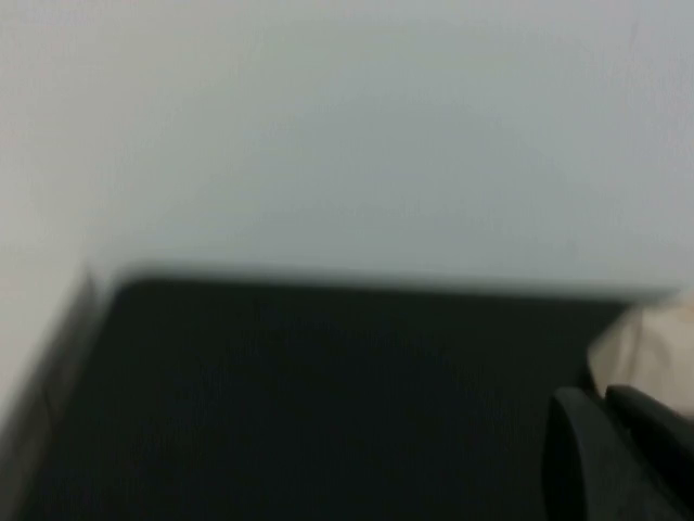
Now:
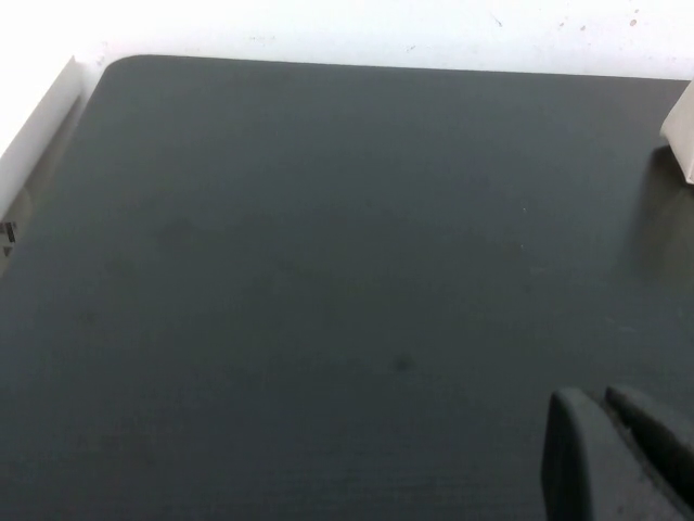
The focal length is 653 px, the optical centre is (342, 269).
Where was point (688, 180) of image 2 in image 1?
hidden
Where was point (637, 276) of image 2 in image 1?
out of view
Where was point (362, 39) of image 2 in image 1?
[339, 264]
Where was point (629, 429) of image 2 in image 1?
on the gripper
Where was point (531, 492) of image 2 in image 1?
out of view
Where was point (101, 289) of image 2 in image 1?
out of view
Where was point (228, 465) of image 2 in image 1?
out of view
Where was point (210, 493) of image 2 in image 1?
out of view
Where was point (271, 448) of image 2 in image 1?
out of view
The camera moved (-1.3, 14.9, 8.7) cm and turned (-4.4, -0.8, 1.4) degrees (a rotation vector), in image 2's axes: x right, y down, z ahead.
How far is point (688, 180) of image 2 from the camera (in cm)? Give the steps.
In image 1: hidden, so can't triangulate
Depth ≈ 45.7 cm
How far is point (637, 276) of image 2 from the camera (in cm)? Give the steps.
In image 1: out of view, so can't triangulate
Depth ≈ 37.6 cm
